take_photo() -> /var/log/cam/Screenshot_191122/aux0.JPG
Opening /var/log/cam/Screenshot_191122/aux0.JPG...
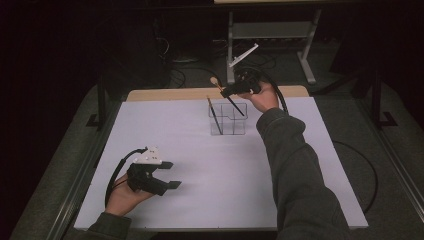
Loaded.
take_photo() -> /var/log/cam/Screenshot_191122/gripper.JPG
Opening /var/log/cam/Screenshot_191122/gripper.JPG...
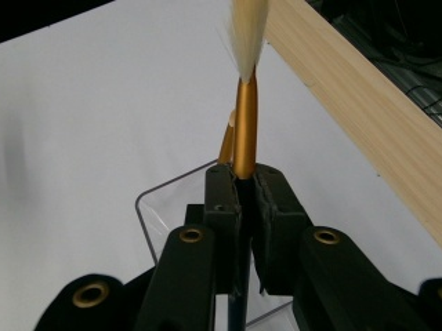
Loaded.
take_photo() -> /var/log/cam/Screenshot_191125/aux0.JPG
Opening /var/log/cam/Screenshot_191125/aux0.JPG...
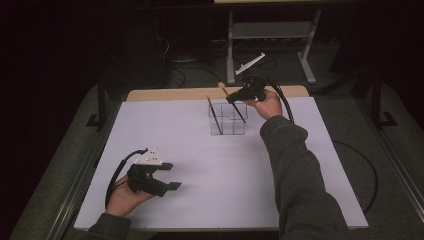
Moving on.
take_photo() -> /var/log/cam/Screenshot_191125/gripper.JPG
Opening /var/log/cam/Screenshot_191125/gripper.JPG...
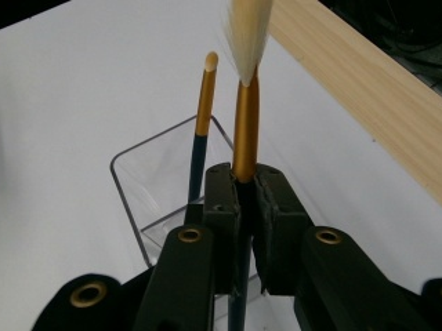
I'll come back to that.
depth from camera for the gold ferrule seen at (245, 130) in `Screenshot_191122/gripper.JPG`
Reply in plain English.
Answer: It's 9.2 centimeters away.
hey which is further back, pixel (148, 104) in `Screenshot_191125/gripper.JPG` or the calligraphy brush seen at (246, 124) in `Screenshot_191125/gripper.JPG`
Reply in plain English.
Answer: Pixel (148, 104) in `Screenshot_191125/gripper.JPG`, it's more distant.
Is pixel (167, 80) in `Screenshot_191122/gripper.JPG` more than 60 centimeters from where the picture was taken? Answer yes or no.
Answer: no
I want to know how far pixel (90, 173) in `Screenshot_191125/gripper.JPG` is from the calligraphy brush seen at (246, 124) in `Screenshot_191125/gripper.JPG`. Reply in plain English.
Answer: They're about 23.0 centimeters apart.
